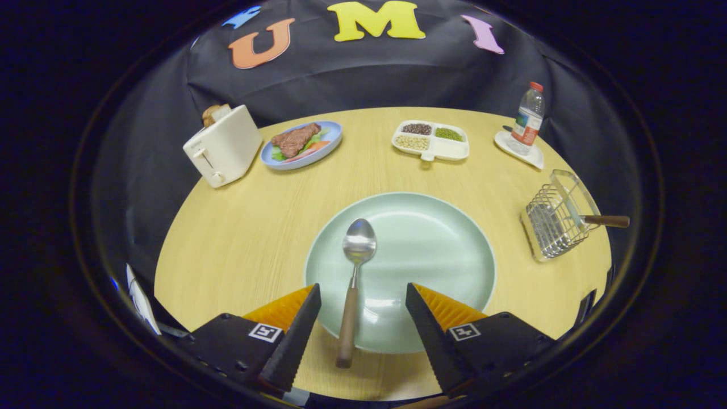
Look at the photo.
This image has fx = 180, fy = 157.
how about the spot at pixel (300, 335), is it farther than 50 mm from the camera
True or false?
True.
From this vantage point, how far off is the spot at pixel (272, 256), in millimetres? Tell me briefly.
It's 208 mm away.
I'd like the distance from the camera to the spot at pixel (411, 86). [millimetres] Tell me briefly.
557 mm from the camera.
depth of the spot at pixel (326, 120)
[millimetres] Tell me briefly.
I'd say 511 mm.
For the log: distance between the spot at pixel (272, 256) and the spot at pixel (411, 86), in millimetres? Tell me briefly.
Just about 787 mm.
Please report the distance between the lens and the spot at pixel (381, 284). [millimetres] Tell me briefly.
I'd say 175 mm.
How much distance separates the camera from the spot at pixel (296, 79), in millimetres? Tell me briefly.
Roughly 499 mm.
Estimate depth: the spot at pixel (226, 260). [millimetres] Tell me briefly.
203 mm, roughly.
